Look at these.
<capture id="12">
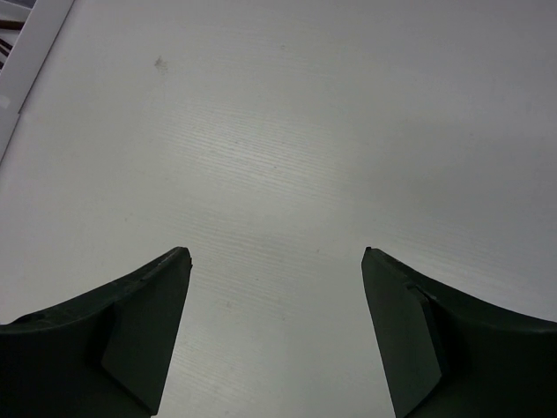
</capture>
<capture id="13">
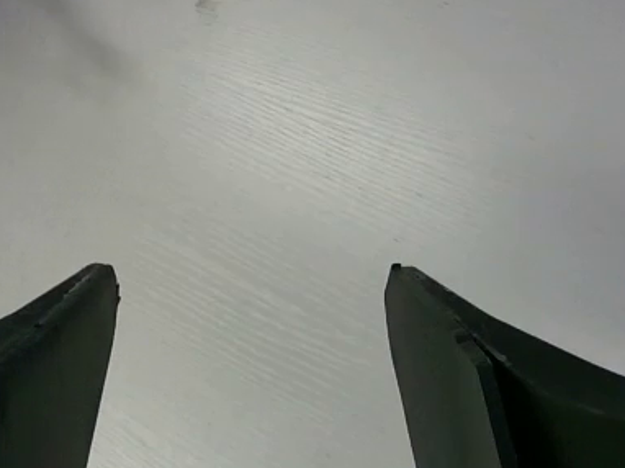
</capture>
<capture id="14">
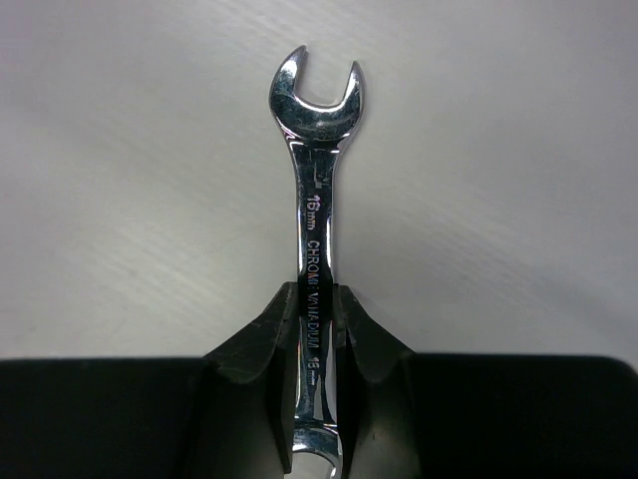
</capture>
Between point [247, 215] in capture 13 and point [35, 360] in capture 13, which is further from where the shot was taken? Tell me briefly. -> Probably point [247, 215] in capture 13.
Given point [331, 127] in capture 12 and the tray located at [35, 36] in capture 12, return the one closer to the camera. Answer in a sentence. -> That would be point [331, 127] in capture 12.
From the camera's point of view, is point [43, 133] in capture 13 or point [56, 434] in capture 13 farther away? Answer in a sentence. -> Point [43, 133] in capture 13 is more distant.
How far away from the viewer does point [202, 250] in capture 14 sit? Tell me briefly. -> About 0.150 m.
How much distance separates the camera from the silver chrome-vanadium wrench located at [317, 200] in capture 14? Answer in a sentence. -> I'd say 0.139 m.
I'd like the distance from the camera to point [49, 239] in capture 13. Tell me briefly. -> Maybe 0.373 m.
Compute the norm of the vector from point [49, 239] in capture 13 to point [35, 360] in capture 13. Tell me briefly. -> About 0.302 m.
